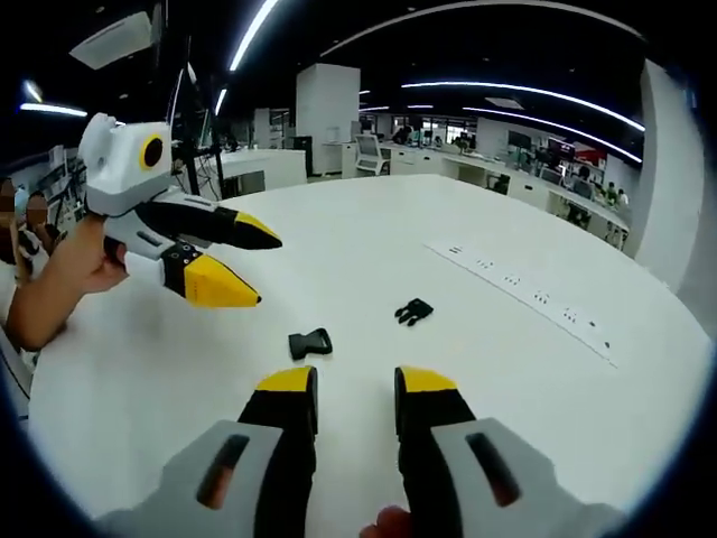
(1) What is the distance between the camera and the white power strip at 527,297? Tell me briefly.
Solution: In camera coordinates, the white power strip at 527,297 has a depth of 20.4 cm.
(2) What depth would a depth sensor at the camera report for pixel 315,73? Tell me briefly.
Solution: Looking through the camera, pixel 315,73 is about 335.5 cm away.
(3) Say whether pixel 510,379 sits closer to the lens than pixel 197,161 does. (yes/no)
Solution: yes
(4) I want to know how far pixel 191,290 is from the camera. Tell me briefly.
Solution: The depth of pixel 191,290 is 12.3 cm.
